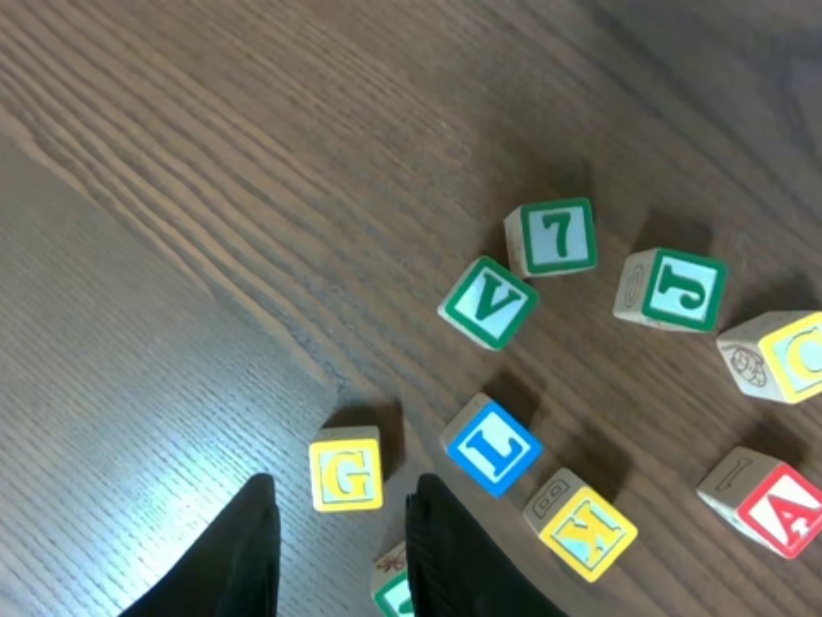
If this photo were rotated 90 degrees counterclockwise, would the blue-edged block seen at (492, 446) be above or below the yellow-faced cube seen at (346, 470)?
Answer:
above
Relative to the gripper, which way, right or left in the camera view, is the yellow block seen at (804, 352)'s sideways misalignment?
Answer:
right
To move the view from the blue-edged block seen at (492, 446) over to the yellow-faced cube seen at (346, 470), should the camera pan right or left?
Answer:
left
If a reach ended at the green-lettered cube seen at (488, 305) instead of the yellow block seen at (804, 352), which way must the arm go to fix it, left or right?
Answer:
right
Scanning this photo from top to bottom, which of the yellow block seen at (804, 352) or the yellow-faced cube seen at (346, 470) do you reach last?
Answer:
the yellow-faced cube
